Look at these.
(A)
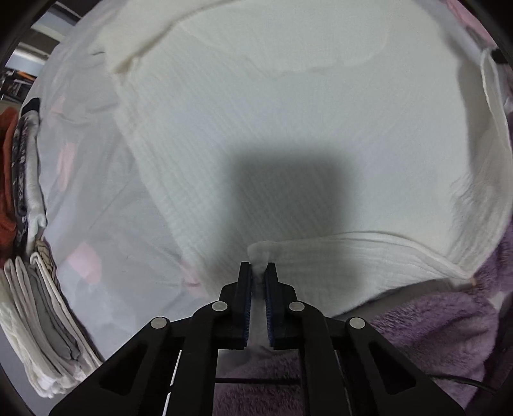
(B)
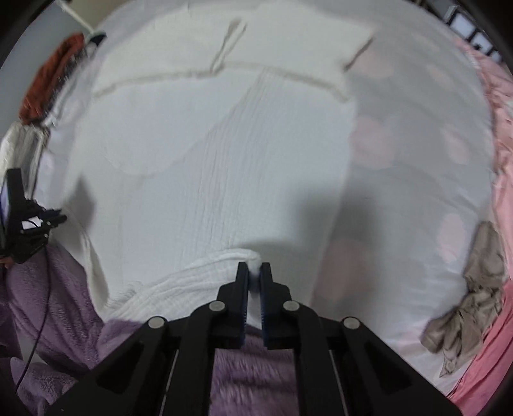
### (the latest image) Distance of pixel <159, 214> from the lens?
~8.9 inches

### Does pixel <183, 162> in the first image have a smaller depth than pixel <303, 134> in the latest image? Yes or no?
yes

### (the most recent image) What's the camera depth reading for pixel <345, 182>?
~7.8 inches

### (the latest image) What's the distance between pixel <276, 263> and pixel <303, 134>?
~5.6 inches

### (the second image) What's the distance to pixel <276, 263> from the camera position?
~8.1 inches

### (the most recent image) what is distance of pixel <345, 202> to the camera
~7.8 inches

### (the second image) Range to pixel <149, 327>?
~2.4 inches

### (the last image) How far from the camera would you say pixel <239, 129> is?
~8.3 inches

